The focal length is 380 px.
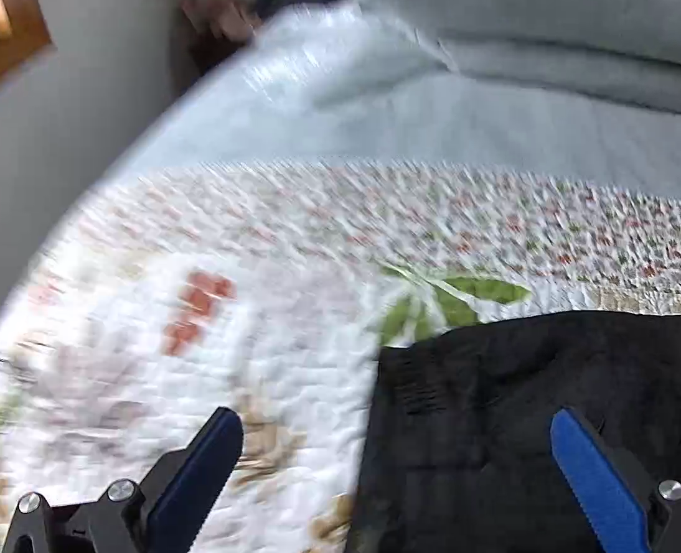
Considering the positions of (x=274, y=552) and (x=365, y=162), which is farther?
(x=365, y=162)

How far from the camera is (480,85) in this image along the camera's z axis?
0.596m

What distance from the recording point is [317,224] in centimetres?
42.5

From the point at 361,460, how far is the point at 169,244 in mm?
355

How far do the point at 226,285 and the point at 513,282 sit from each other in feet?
0.939

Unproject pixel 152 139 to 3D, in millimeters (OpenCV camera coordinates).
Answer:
(-419, -302, 728)

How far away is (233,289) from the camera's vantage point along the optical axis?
38.3 centimetres

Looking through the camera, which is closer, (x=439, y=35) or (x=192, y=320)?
(x=192, y=320)

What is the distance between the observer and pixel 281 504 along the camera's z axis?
9.33 inches

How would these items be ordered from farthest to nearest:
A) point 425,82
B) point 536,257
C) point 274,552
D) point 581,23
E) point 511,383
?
point 425,82 → point 581,23 → point 536,257 → point 511,383 → point 274,552

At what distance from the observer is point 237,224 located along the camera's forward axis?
451 millimetres

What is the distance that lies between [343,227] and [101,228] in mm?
403

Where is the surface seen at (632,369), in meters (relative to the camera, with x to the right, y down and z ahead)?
(0.230, 0.071, 0.233)

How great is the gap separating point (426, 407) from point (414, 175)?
0.298m

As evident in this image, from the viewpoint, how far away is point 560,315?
289mm

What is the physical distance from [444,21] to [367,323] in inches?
19.88

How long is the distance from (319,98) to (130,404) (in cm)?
55.6

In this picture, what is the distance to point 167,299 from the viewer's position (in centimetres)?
39.2

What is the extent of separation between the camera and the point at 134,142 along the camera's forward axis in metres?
1.251

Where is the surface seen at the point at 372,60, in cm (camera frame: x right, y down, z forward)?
(4.6, -41.6, 64.9)

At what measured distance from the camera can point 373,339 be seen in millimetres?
318

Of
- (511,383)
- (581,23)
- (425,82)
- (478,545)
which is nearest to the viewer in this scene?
(478,545)

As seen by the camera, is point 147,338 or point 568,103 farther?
point 568,103
